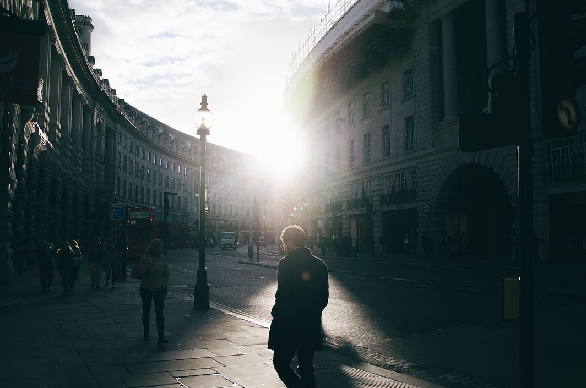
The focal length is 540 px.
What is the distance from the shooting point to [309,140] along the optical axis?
6156 cm

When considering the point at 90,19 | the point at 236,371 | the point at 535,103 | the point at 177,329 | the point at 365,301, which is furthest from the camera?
the point at 90,19

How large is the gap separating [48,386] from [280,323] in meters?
2.81

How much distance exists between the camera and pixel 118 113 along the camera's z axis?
62459 millimetres

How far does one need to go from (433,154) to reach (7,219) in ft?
88.9

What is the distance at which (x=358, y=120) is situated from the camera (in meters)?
47.7

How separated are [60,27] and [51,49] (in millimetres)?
2342

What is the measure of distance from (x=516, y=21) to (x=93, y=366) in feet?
20.1

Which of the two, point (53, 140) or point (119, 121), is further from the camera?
point (119, 121)

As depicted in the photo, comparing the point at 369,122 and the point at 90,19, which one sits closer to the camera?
the point at 369,122

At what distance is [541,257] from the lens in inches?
1134

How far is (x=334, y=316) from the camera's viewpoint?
11948 mm

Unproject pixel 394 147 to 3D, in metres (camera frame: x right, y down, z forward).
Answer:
(7.77, -3.61, 41.62)

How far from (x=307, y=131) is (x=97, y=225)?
2578cm

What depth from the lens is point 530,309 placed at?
400 centimetres

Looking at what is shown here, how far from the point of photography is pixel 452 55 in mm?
36500

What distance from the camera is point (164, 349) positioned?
809 centimetres

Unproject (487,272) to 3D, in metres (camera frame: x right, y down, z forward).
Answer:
(8.55, 3.44, 24.00)

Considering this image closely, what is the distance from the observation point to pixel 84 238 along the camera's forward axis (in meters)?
50.0

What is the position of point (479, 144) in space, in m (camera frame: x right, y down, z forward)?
(1.49, -0.40, 4.34)

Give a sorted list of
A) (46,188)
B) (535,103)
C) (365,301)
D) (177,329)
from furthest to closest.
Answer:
(46,188), (535,103), (365,301), (177,329)

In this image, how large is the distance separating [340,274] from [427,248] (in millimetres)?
14466

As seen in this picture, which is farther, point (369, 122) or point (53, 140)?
point (369, 122)
